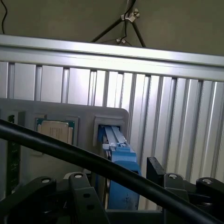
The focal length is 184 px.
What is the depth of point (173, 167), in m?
0.284
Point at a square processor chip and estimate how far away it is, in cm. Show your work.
Location: (55, 131)
Endpoints: (36, 129), (72, 132)
Size in pixels = √((72 − 36)² + (132 − 129)²) = 36 px
True size ≈ 5.0 cm
Distance from the camera = focal length × true size / size in pixels = 184 × 5.0 / 36 = 25.6 cm
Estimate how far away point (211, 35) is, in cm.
112.9
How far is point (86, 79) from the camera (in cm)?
26.8
